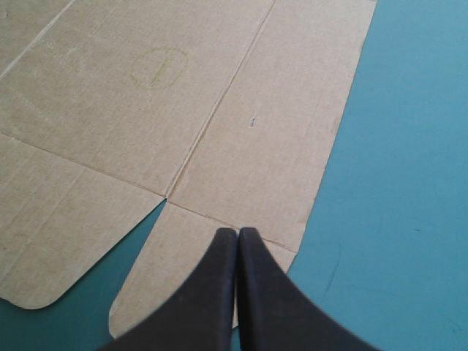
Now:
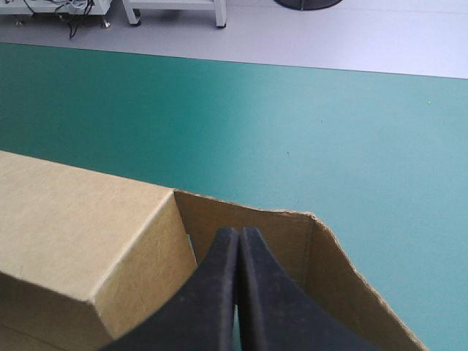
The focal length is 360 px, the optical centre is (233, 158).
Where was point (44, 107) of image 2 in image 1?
out of view
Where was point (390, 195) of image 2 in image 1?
out of view
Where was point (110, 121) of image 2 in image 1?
out of view
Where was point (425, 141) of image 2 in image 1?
out of view
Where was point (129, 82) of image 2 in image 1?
out of view
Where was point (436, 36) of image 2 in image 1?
out of view
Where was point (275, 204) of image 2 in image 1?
out of view
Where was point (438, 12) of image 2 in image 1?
out of view
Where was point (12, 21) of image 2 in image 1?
out of view
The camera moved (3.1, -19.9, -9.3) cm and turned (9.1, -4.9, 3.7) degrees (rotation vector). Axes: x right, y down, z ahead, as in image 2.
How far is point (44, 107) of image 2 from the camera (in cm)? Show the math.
Match in image 1: out of view, so can't triangulate
Estimated depth ~ 71.8 cm
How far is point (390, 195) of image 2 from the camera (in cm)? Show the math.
Match in image 1: out of view, so can't triangulate
Estimated depth ~ 51.2 cm
